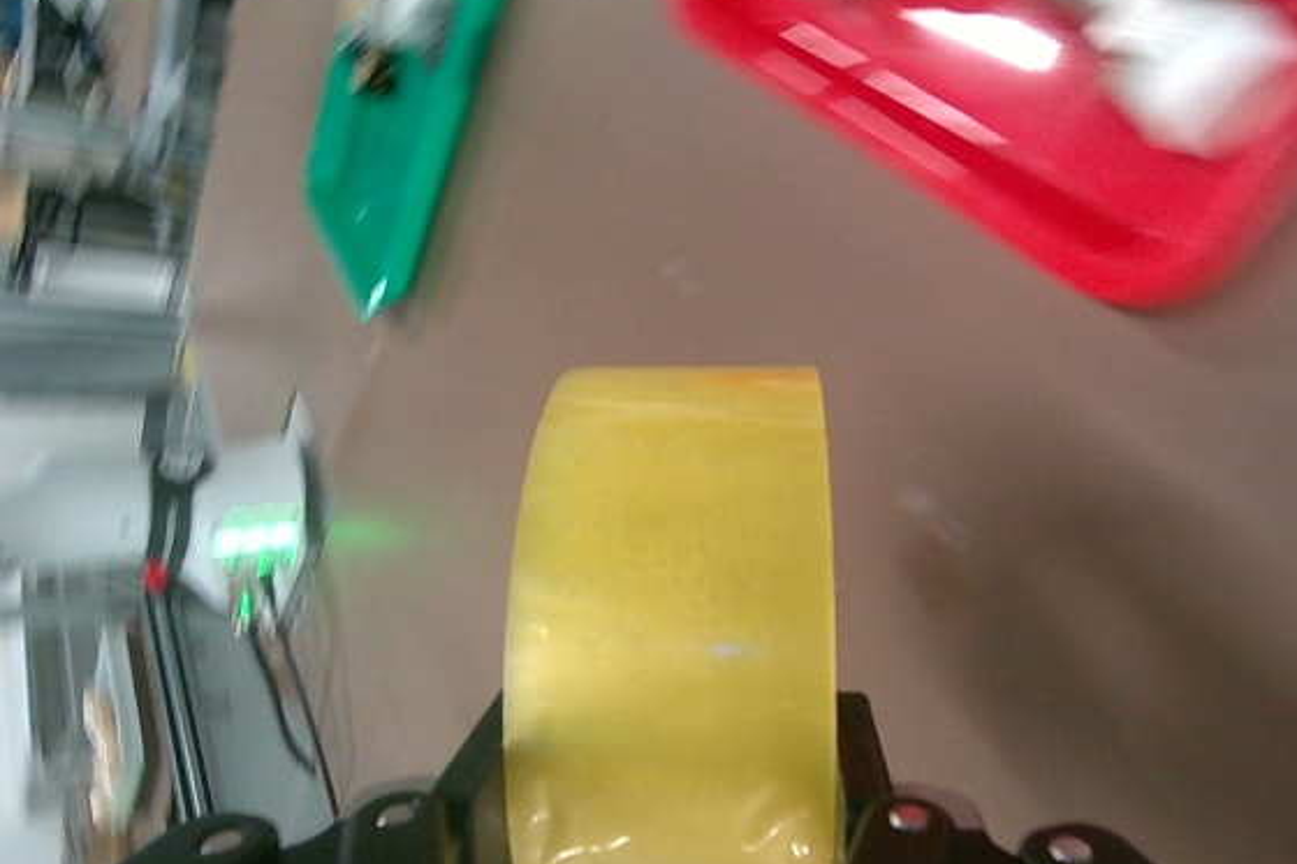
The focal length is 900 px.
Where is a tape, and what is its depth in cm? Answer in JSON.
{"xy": [672, 744], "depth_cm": 13.0}
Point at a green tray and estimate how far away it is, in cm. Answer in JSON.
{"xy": [404, 72], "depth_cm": 79.8}
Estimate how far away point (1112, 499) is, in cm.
32.0
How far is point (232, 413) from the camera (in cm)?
123.9
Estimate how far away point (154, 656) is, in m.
1.612
